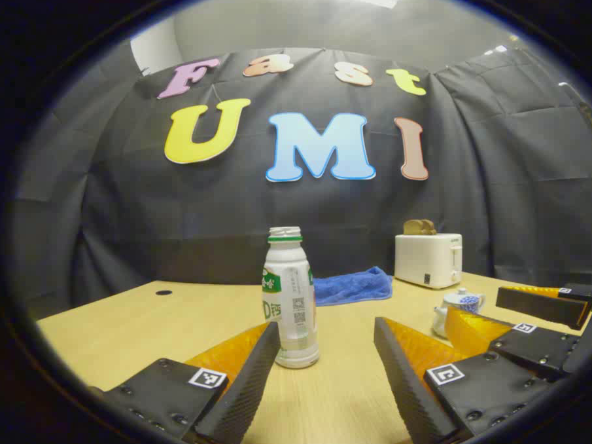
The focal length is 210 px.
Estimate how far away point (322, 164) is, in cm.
66.2
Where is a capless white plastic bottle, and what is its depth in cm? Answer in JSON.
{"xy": [290, 297], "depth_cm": 20.9}
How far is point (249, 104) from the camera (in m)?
0.640
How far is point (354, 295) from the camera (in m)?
0.485
